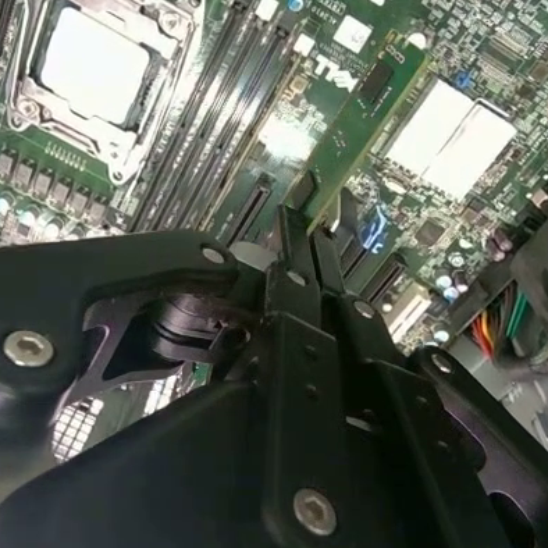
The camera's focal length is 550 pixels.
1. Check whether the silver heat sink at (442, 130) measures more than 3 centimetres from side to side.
yes
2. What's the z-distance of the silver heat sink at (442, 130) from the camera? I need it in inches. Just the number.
9.7
